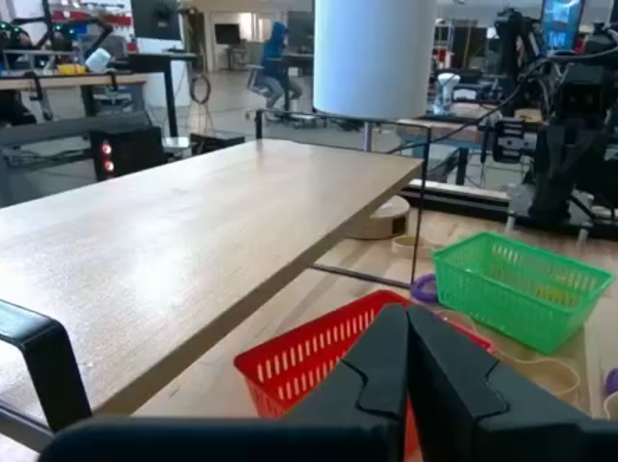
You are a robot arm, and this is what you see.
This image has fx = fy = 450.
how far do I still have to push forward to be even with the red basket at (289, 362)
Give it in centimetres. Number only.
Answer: 18.4
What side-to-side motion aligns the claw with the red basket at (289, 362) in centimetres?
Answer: 6.3 to the left
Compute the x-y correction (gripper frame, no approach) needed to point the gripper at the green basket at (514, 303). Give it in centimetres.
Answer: 13.2 to the right, then 13.2 down
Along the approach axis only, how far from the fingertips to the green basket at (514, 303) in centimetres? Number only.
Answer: 28.3
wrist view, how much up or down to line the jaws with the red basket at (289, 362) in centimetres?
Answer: 13.1 down
